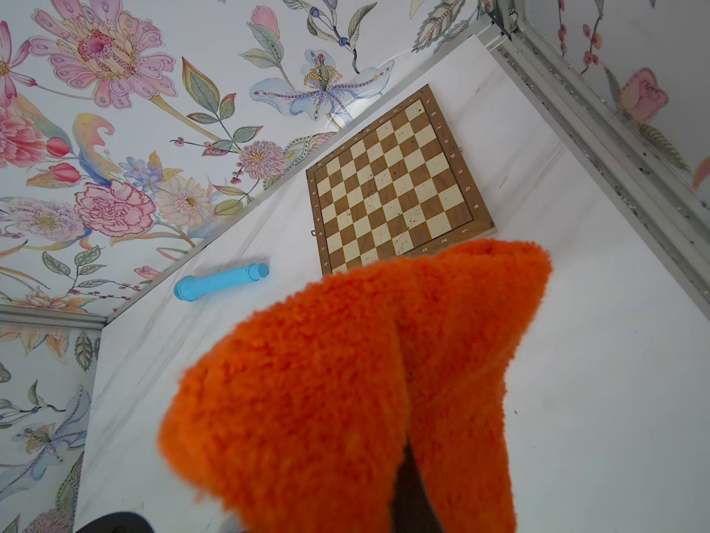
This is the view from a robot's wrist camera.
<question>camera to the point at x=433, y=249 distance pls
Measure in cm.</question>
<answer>about 36.4 cm</answer>
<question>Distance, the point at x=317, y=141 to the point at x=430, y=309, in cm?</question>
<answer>about 55.4 cm</answer>
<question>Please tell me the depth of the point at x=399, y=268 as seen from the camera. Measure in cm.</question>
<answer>about 8.1 cm</answer>
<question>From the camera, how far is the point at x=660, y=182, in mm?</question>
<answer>about 309 mm</answer>
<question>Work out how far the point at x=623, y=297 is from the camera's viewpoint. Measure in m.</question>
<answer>about 0.269 m</answer>
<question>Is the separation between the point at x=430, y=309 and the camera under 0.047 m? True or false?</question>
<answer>false</answer>
